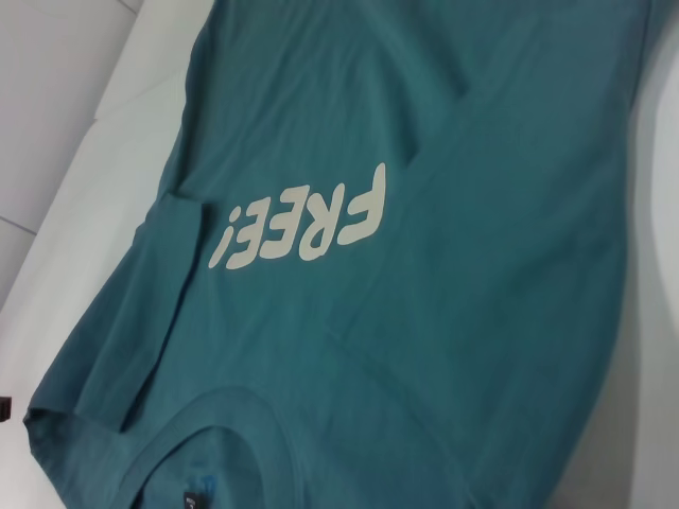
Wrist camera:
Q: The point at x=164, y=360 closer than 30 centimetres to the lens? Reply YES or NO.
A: NO.
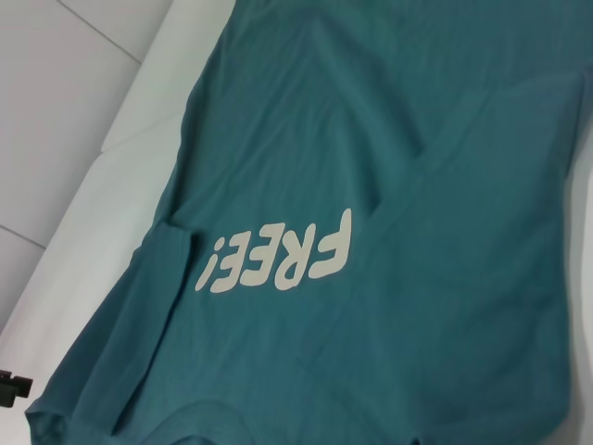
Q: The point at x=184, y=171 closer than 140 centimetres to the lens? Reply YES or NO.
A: YES.
